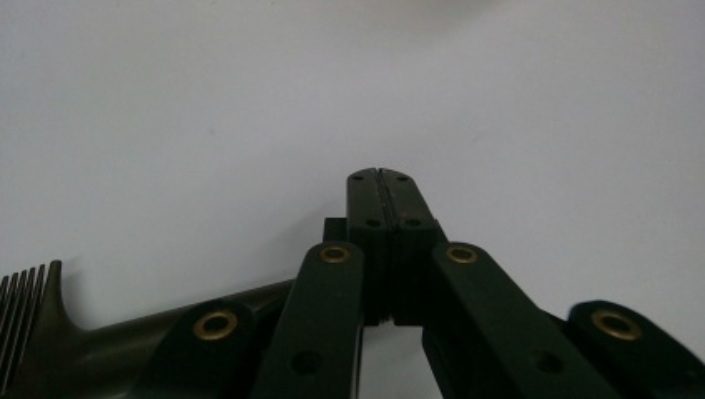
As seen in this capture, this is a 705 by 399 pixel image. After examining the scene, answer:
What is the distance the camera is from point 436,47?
0.178 metres

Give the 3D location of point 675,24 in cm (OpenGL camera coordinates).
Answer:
(17.6, 9.6, -19.6)

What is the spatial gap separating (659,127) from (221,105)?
19.2cm

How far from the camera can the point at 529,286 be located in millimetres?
121

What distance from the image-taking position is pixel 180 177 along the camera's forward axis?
136 millimetres

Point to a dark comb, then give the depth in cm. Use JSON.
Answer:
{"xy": [52, 333], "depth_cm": 10.0}

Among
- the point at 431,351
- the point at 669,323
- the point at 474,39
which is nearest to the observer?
the point at 431,351

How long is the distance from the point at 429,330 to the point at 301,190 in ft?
0.241

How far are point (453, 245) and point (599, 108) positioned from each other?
13.4 centimetres

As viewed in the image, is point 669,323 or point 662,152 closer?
point 669,323

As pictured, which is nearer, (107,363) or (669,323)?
(107,363)

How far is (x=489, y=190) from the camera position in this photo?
5.46 inches

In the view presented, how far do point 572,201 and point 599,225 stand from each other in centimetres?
1.2

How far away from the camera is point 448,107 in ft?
0.521

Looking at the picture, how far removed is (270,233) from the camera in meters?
0.126

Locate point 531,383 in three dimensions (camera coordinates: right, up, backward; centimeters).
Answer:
(2.3, -2.4, -4.6)

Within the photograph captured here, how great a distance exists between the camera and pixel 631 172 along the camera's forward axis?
0.146m

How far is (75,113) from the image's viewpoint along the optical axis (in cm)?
14.8
